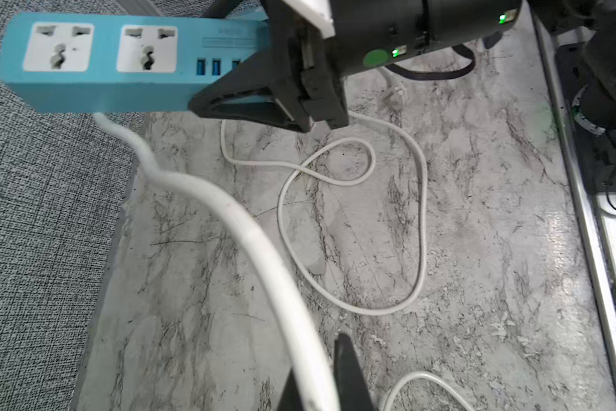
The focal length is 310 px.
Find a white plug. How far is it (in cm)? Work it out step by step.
Position in the image: (60, 45)
Edge pixels: (58, 71), (59, 22)
Size in pixels = sqrt((59 - 58)^2 + (71 - 22)^2) = 49 px
Real size ≈ 2.8 cm
Depth = focal length * real size / size in pixels = 310 * 2.8 / 49 = 17.7 cm
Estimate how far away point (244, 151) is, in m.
0.539
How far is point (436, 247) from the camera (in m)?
0.407
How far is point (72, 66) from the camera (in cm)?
17.7
